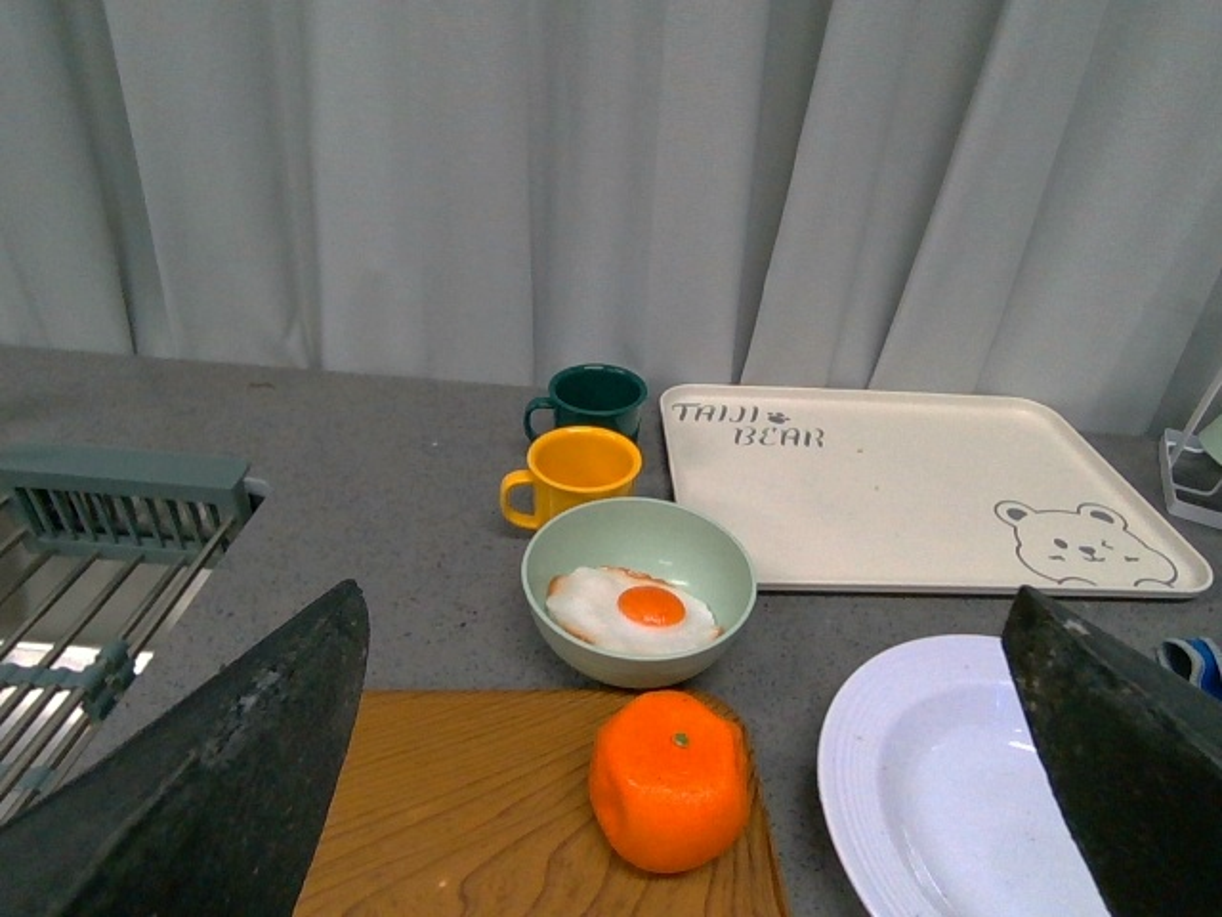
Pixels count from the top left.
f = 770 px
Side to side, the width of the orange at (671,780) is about 7.0 centimeters.
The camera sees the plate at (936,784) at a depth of 39.0 centimeters.
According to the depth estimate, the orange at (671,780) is 31.5 centimeters from the camera.
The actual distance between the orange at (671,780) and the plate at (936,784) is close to 16.5 centimeters.
